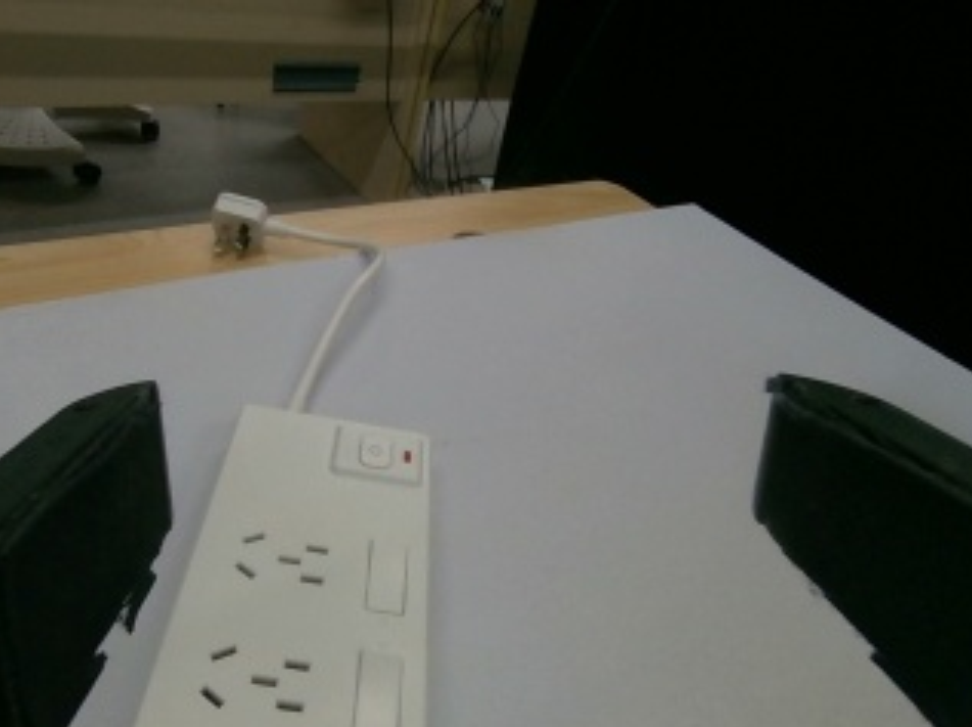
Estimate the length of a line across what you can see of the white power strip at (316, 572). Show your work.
Real size ~ 8.3 cm
Opposite edges: (192, 570), (428, 575)
Size in the image = sqrt((428 - 192)**2 + (575 - 570)**2) = 236 px
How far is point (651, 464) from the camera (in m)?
0.346
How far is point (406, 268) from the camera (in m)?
0.456
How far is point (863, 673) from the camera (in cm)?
26.9
